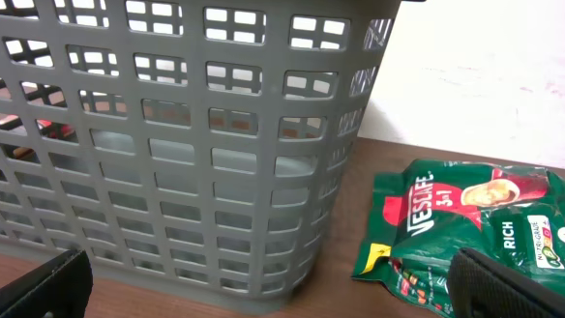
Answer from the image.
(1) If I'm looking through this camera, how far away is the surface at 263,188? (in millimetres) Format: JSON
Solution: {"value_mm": 168}
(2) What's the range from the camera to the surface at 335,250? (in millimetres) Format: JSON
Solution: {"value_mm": 340}
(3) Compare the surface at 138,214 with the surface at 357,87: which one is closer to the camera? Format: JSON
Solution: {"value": "surface at 357,87"}
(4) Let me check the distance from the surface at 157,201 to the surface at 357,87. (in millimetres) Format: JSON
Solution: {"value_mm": 128}
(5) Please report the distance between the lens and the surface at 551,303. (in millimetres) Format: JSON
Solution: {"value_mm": 62}
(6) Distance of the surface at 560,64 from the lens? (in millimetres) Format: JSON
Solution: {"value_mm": 494}
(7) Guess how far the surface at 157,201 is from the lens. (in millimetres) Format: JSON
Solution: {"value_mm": 180}
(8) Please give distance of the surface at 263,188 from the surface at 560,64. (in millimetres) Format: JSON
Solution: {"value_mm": 573}
